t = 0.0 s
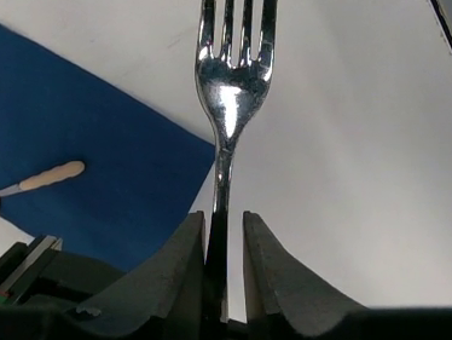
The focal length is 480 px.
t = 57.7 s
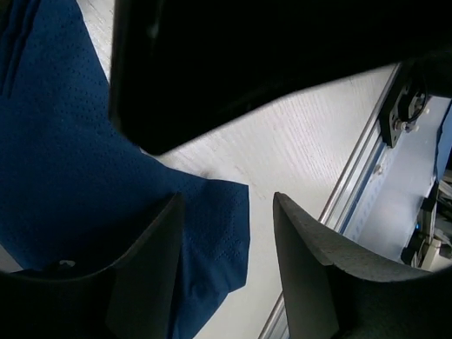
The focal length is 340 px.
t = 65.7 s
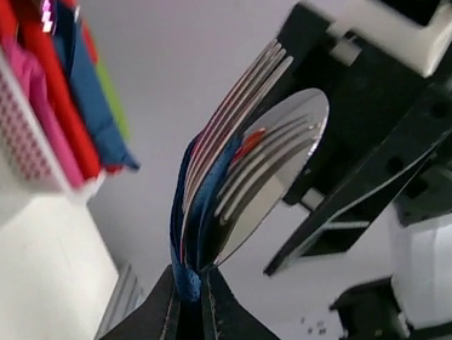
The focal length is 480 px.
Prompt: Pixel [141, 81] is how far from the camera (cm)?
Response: Estimated at 78.8 cm.

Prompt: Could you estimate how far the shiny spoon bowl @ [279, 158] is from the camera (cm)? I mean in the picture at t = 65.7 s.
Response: About 13.1 cm from the camera.

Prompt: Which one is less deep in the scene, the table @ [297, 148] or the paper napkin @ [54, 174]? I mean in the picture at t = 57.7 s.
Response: The paper napkin is closer.

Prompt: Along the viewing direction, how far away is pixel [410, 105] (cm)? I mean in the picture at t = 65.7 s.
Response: I'd say 25.7 cm.

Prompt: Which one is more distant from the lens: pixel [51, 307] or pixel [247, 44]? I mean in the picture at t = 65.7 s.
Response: Probably pixel [247, 44].

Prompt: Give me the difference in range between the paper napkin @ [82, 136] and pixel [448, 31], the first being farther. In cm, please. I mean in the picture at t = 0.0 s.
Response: 11.3 cm more distance.

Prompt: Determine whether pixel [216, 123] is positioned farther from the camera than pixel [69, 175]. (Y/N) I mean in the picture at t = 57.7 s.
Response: N

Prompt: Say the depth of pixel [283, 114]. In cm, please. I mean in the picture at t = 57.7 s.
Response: The camera is 20.8 cm from pixel [283, 114].

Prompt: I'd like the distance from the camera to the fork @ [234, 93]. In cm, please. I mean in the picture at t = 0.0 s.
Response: I'd estimate 13.2 cm.

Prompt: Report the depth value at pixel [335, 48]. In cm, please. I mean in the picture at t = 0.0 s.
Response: About 26.9 cm from the camera.

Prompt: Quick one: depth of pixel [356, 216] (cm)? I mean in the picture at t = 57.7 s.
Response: 38.7 cm, roughly.

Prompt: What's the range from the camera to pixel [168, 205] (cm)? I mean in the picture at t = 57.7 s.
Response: It's 12.7 cm away.

